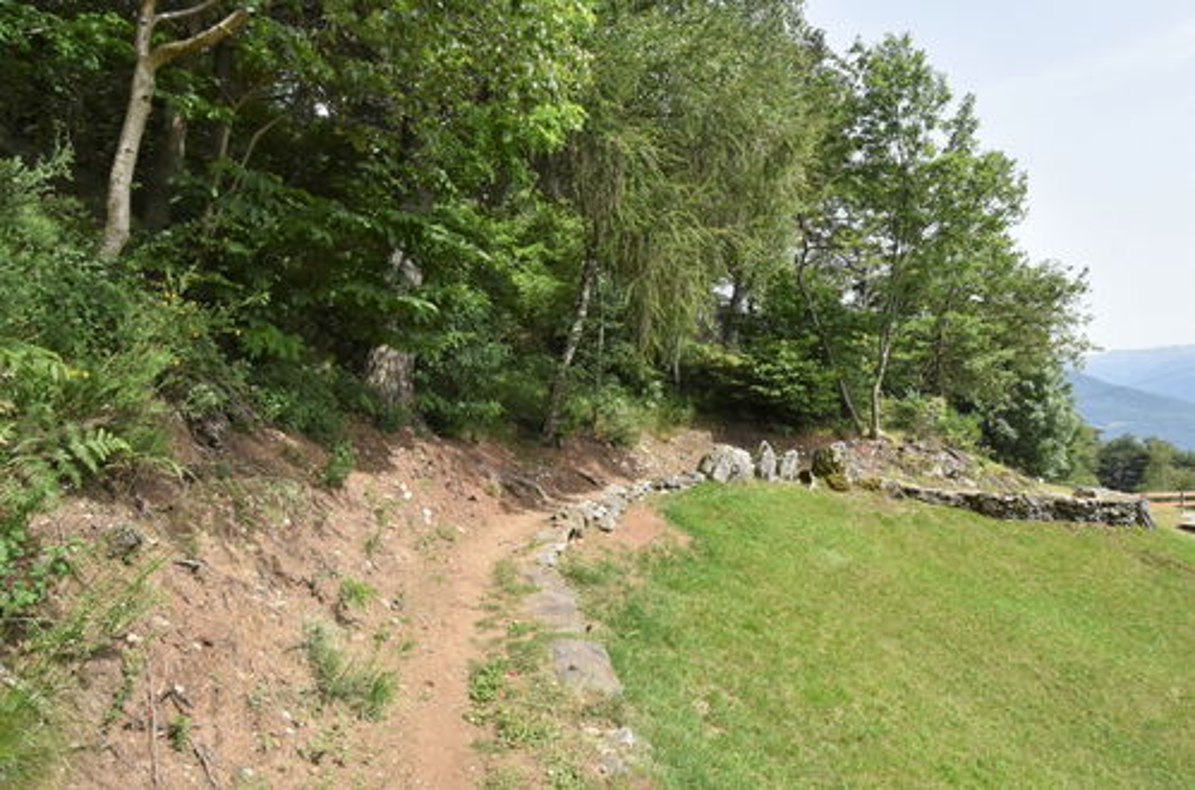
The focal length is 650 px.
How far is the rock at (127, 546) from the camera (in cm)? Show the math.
Edge pixels: (105, 542), (144, 542)
True size: about 26.6 cm
Apparent size = 144 - 105 = 39 px
Depth = focal length * true size / apparent size = 650 * 26.6 / 39 = 443.3 cm
